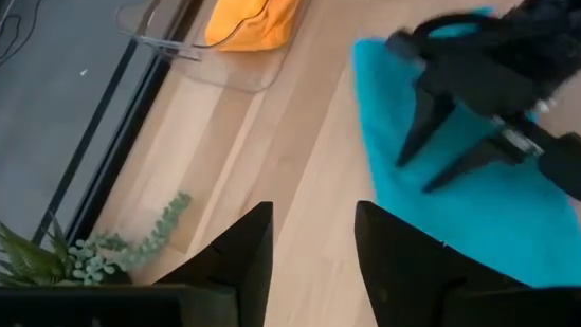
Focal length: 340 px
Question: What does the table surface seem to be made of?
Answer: Light-coloured wood

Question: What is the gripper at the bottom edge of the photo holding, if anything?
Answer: Nothing, its jaws are empty

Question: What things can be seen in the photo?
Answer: A teal cloth, an orange cloth in a clear container, some green plants, a tabletop and black robot grippers are in view.

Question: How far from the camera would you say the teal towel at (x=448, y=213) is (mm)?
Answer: 301 millimeters.

